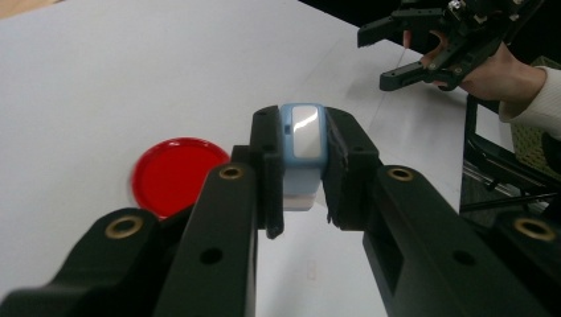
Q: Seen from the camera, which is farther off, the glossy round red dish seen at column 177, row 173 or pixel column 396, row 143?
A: pixel column 396, row 143
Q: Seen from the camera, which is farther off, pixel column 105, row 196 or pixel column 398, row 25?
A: pixel column 398, row 25
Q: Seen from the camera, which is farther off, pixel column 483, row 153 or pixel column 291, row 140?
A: pixel column 483, row 153
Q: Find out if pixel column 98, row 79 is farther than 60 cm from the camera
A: no
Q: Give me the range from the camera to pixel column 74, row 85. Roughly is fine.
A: approximately 26 cm
